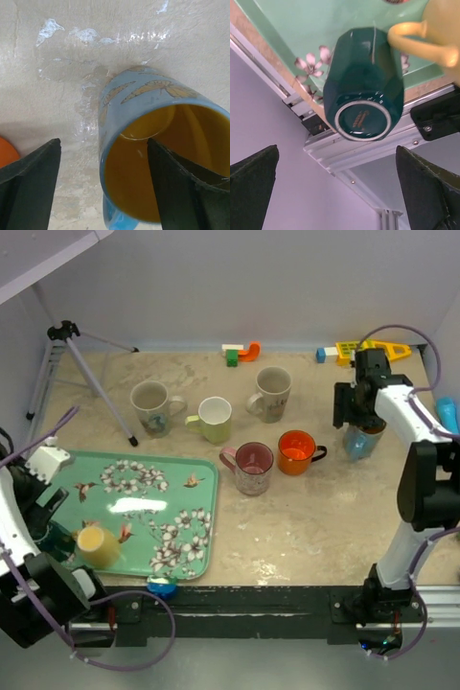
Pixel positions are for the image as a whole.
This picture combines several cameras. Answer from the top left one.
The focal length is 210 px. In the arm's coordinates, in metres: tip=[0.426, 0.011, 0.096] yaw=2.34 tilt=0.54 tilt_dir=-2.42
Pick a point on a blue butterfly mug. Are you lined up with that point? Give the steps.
Blue butterfly mug: pixel (138, 91)
Going straight down, the gripper lands at: (102, 154)
Gap right in the image: about 0.022 m
Gap up in the image: about 0.046 m
Image right, in the arm's axes = (cos(yaw), sin(yaw)) = (cos(2.34), sin(2.34)) = (-0.696, 0.718)
Image up, in the arm's axes = (-sin(yaw), cos(yaw)) = (-0.718, -0.696)
Move = gap right * image right + gap up * image up = 0.022 * (-0.696, 0.718) + 0.046 * (-0.718, -0.696) = (-0.048, -0.016) m
New position = tip + move = (0.426, 0.011) + (-0.048, -0.016) = (0.378, -0.005) m
Length of the move = sqrt((-0.048)^2 + (-0.016)^2) = 0.051 m
Lined up (within 0.02 m)? 0.051 >= 0.02, so no
